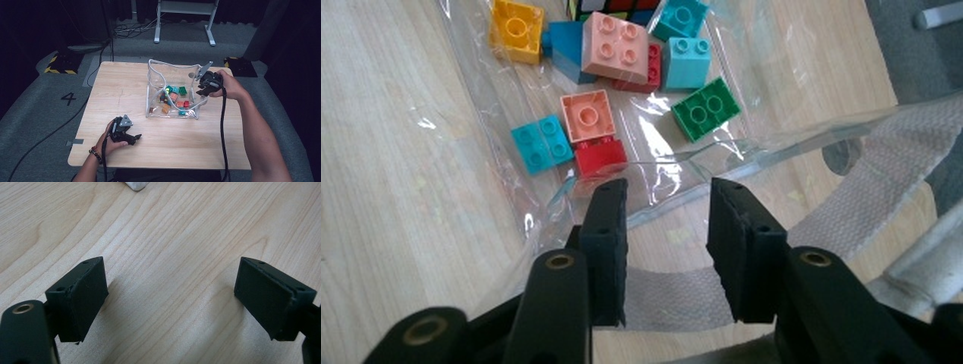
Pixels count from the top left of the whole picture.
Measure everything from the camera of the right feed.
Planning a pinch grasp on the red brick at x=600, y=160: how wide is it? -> About 0.033 m
